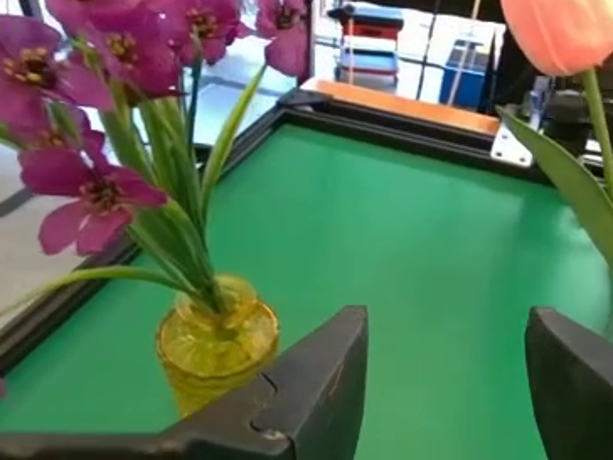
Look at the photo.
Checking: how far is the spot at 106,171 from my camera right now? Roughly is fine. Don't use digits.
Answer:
sixteen centimetres
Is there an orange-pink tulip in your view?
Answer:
Yes, part of an orange-pink tulip is visible at the upper right.
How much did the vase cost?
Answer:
I can't tell its price from a photo.
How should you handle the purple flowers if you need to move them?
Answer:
I should grip them gently by the stems so the petals don't get crushed.
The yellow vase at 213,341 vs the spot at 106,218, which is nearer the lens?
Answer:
the spot at 106,218
